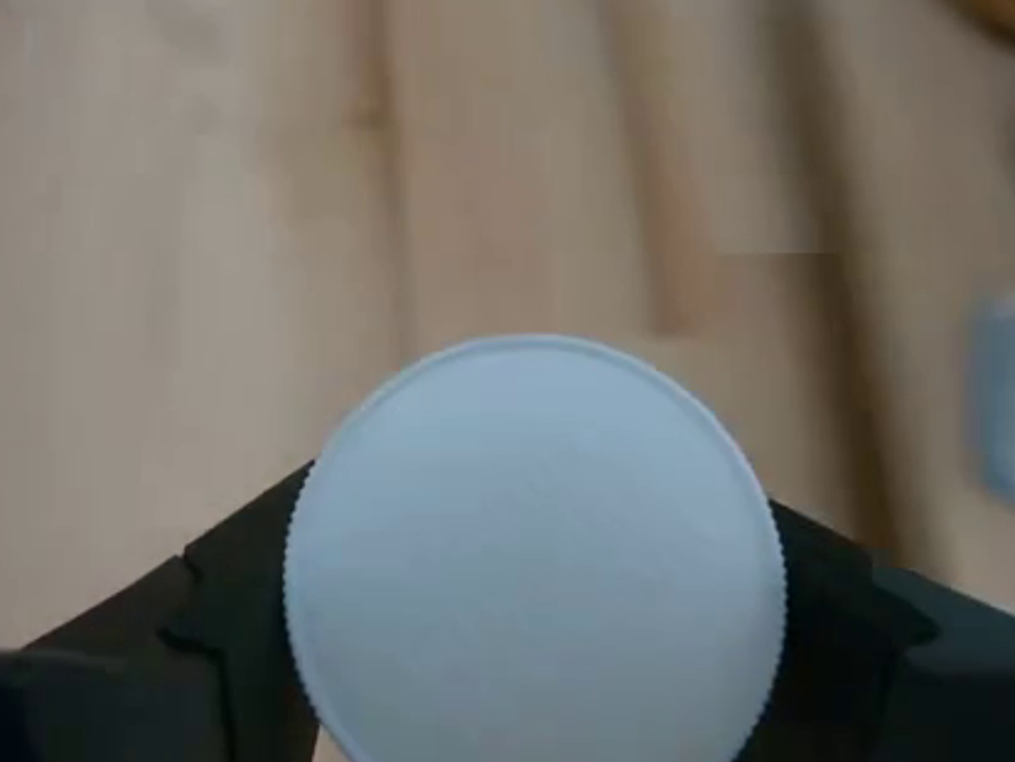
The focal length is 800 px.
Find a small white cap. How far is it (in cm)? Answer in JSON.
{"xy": [534, 564], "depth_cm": 7.2}
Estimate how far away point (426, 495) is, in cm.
7.5
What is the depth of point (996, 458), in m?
0.184
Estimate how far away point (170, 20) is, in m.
0.251
